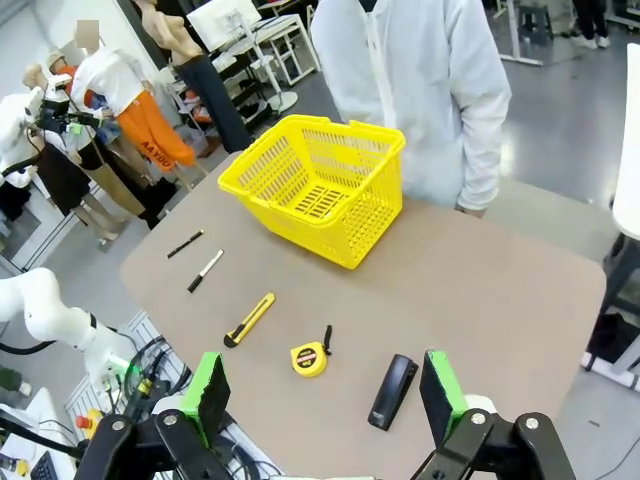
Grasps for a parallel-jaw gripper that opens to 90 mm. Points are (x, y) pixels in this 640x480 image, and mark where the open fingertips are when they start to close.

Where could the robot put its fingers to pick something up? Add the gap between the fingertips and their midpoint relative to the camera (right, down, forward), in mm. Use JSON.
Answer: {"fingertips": [[373, 386], [415, 399]], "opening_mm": 73, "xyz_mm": [116, 224, 533]}

